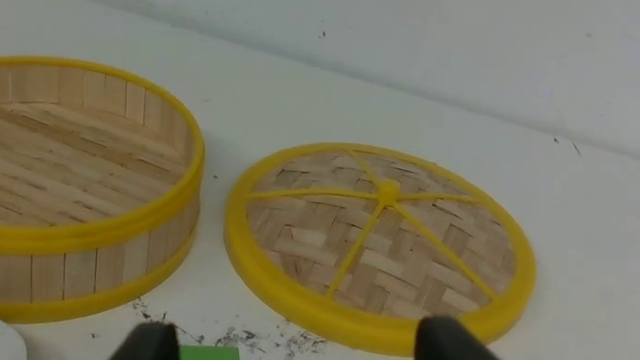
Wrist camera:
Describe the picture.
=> A round bamboo steamer basket with yellow rims sits beside its woven, yellow-edged lid on a white surface, with dark blurry gripper tips and part of a green object at the bottom edge.
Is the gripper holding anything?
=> Only the dark, blurry tips at the bottom edge are visible, and a green object is partly in view between them, but it isn't clear whether it is being held.
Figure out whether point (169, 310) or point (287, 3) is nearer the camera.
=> point (169, 310)
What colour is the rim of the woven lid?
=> The rim of the woven lid is yellow.
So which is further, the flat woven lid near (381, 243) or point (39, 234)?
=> flat woven lid near (381, 243)
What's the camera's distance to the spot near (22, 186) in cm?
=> 55.3
